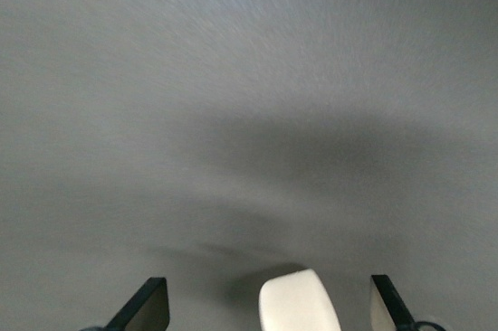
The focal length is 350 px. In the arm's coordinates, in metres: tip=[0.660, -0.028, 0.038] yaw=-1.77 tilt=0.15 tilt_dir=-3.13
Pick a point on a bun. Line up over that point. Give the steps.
Bun: at (301, 324)
Where the gripper would land: (272, 259)
Gap right in the picture ≈ 0.014 m
Gap up in the picture ≈ -0.026 m
Picture right, in the arm's axes = (cos(yaw), sin(yaw)) = (cos(-1.77), sin(-1.77)) = (-0.198, -0.980)
Picture up, in the arm's axes = (-sin(yaw), cos(yaw)) = (0.980, -0.198)
Move = gap right * picture right + gap up * picture up = 0.014 * (-0.198, -0.980) + (-0.026) * (0.980, -0.198) = (-0.028, -0.009) m
New position = tip + move = (0.660, -0.028) + (-0.028, -0.009) = (0.632, -0.037) m
Distance to move = sqrt((-0.028)^2 + (-0.009)^2) = 0.029 m
Already lined up (within 0.02 m)? 0.029 >= 0.02, so no
